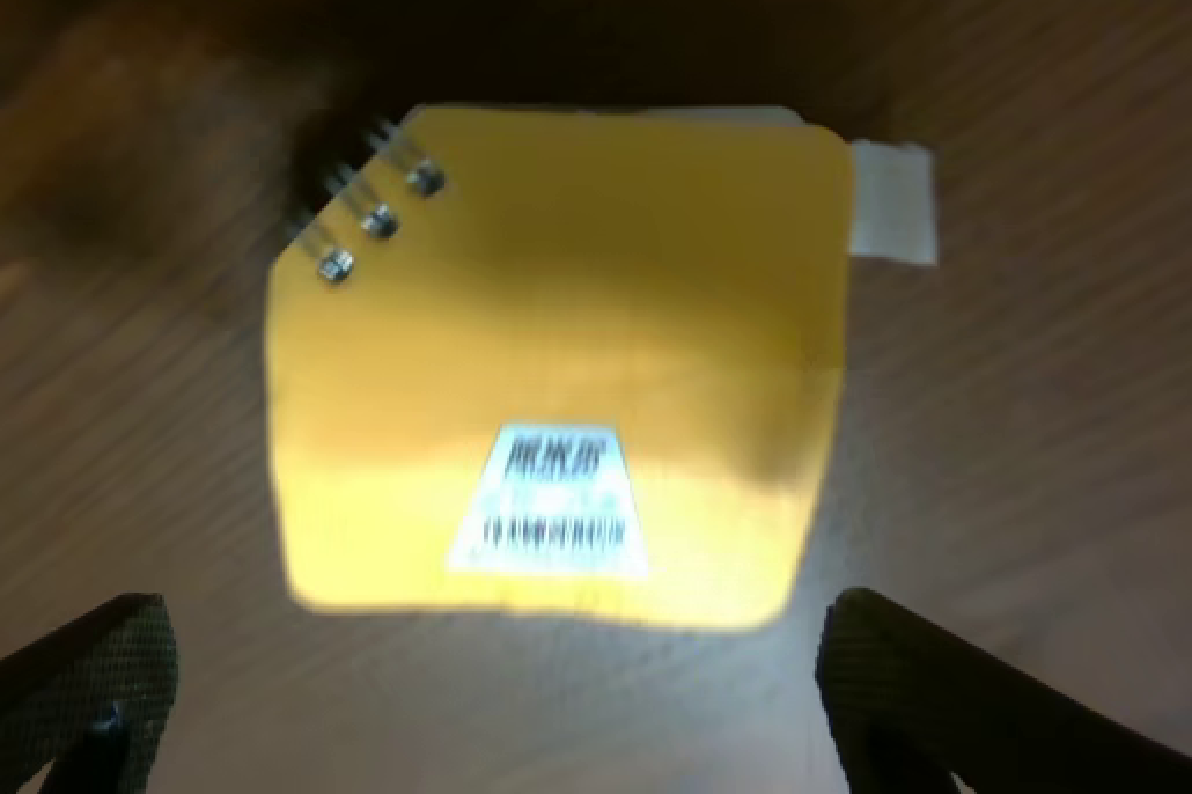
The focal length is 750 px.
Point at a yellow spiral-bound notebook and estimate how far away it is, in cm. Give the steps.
Pixel: (558, 285)
Opposite edges: (268, 354), (841, 379)
Span in the image = √((841 − 268)² + (379 − 354)²) = 574 px
True span ≈ 7.9 cm
Distance = focal length × true span / span in the image = 750 × 7.9 / 574 = 10.3 cm
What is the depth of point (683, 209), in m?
0.097
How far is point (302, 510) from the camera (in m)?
0.114
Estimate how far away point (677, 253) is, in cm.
9.7
